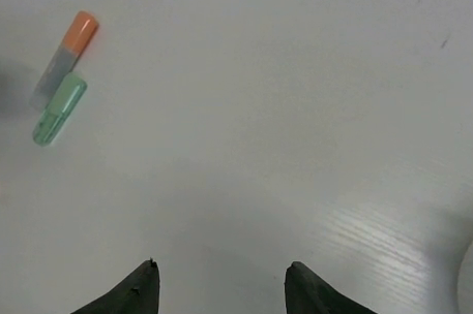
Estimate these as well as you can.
Prompt: Left or right: which direction should I push the orange highlighter at column 69, row 50 to close its gap with the photo's centre line?
Response: right

Prompt: If the camera were level and pointing due south, would the green highlighter at column 59, row 110 be toward the west or east?
Response: east

